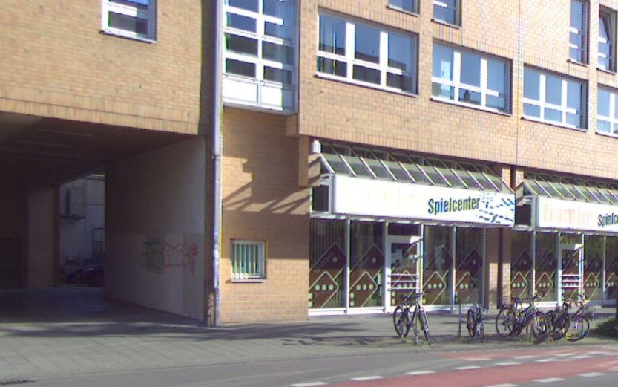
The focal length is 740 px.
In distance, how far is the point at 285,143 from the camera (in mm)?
19984

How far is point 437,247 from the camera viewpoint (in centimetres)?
2273

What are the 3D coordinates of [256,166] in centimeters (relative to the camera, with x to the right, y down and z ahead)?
(-127, -65, 1956)

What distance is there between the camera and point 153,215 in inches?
840

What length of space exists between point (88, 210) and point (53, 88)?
23602 millimetres

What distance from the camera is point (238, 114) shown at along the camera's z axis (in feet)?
63.6

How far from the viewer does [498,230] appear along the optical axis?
23713 millimetres

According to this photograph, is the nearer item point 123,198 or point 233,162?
point 233,162

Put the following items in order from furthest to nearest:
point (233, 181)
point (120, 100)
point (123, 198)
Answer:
point (123, 198), point (233, 181), point (120, 100)

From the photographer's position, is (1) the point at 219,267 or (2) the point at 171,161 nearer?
(1) the point at 219,267

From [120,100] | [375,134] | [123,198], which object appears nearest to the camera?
[120,100]

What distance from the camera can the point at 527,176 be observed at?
90.4 ft

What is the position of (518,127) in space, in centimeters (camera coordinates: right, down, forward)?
(679, -212, 2344)

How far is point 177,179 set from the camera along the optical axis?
19.8 meters

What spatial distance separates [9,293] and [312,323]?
12.0 metres

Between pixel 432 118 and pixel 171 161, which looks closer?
pixel 171 161

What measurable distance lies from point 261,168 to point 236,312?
3.59 meters

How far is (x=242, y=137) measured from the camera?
63.6ft

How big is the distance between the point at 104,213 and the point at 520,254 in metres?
13.7

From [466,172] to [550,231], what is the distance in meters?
5.15

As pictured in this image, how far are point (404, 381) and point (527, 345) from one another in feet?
20.3

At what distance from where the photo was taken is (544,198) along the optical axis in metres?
23.2

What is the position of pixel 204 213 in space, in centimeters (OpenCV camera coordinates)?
(-239, 49, 1827)
